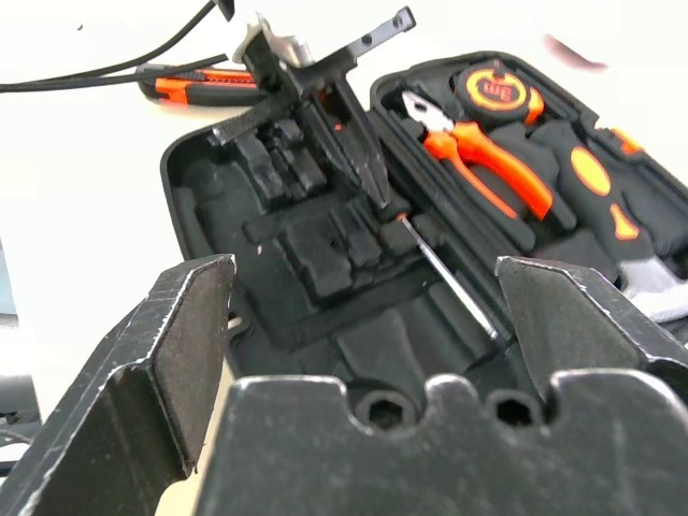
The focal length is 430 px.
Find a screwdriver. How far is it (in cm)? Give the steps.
Pixel: (426, 249)
Endpoints: (399, 215), (496, 338)
Span in pixels = √((496 − 399)² + (338 − 215)²) = 157 px
Real span ≈ 8.4 cm
Depth = focal length × real span / span in pixels = 430 × 8.4 / 157 = 23.0 cm
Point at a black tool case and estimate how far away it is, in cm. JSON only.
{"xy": [338, 296], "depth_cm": 22.4}
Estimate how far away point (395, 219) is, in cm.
25.0
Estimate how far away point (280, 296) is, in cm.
23.2
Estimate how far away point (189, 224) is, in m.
0.235
